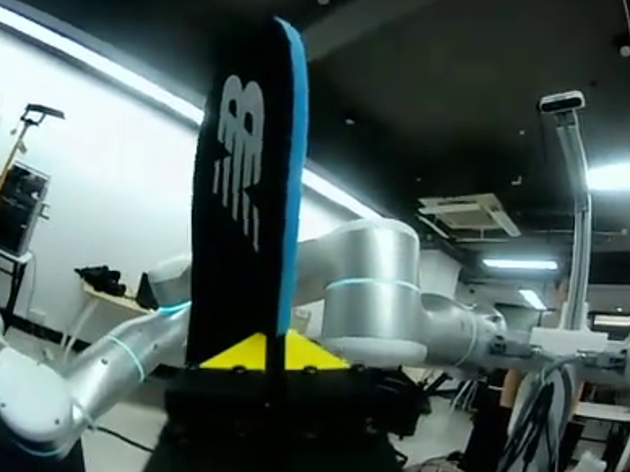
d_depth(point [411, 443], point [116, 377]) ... 2.64 metres
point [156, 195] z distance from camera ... 2.85 metres
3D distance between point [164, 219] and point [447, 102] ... 2.81 metres
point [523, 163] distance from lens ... 3.11 metres
